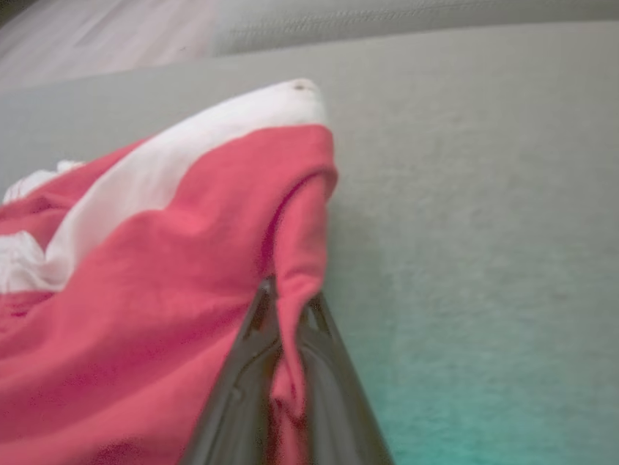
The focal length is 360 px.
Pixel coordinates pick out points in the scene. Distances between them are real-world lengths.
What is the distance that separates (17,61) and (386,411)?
6.659 ft

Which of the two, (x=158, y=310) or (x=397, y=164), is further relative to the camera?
(x=397, y=164)

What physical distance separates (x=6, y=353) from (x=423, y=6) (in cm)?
44.4

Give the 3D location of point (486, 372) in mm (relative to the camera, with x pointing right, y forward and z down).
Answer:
(52, 107, 42)

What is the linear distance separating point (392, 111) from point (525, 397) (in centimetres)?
14.3

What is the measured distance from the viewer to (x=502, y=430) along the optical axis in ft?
0.32

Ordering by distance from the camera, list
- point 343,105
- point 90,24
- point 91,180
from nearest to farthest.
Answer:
point 91,180
point 343,105
point 90,24

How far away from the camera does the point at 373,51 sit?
24.9 cm

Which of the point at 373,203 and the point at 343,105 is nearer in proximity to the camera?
the point at 373,203

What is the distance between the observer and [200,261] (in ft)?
0.33

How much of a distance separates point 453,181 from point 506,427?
0.09 m

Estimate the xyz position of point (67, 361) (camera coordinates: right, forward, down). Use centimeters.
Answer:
(-6.8, 9.4, 3.6)

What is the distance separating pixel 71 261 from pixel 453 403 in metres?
0.13

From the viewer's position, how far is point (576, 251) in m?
0.13

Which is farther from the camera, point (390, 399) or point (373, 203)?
point (373, 203)

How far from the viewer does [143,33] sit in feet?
4.61

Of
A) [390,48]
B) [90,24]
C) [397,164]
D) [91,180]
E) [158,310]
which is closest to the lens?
[158,310]

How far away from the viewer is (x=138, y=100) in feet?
0.83

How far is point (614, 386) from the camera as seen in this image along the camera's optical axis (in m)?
0.10

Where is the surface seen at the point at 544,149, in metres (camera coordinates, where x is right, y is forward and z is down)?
(0.100, 0.161, -0.035)

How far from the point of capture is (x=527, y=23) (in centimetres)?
37.7

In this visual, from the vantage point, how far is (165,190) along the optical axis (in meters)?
0.12

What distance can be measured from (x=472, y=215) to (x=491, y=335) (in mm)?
49
